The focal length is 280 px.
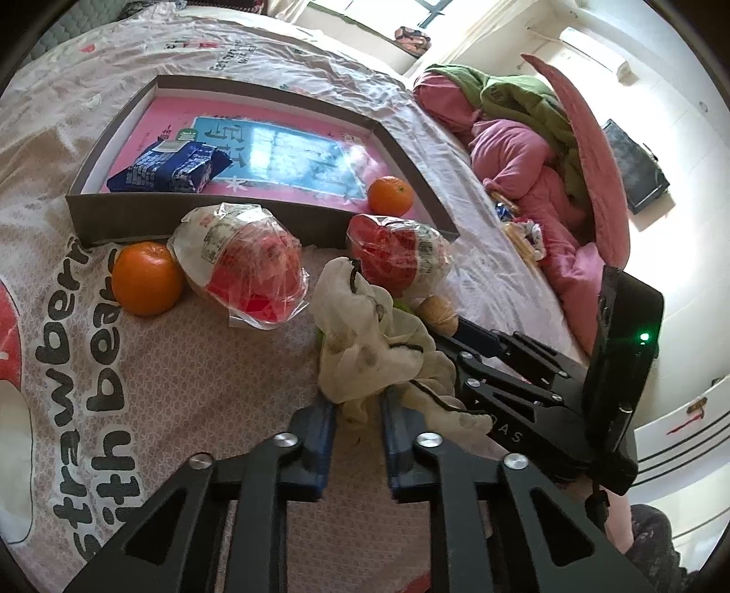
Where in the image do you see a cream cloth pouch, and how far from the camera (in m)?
(369,336), 0.110 m

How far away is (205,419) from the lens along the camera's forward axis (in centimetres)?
10.8

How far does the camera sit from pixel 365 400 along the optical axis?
111 mm

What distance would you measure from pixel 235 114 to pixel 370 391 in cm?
30.1

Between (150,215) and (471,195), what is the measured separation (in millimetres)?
485

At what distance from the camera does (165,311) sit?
0.111m

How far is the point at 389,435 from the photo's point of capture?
0.084m

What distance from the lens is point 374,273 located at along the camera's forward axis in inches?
6.58

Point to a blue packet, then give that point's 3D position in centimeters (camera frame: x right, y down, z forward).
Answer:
(173, 167), at (-10.7, -8.4, 11.9)

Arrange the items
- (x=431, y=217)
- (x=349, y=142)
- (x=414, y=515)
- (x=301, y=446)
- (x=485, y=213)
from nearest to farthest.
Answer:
(x=301, y=446)
(x=414, y=515)
(x=431, y=217)
(x=349, y=142)
(x=485, y=213)

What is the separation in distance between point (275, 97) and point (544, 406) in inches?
15.40

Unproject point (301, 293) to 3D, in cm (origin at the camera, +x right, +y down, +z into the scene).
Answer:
(-2.6, -0.9, 12.0)

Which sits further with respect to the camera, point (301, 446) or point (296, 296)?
point (296, 296)

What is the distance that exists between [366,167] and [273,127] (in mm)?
115

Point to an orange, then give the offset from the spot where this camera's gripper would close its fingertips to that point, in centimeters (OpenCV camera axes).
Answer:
(145, 278), offset (-9.3, -5.0, -3.5)

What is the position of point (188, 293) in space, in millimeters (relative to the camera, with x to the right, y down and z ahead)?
(-85, -10, 121)

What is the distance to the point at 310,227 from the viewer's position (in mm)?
172

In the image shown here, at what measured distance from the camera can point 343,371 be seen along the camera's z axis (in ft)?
0.348

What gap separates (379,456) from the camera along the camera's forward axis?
138 mm

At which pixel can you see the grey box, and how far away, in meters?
(152, 214), 0.113 meters
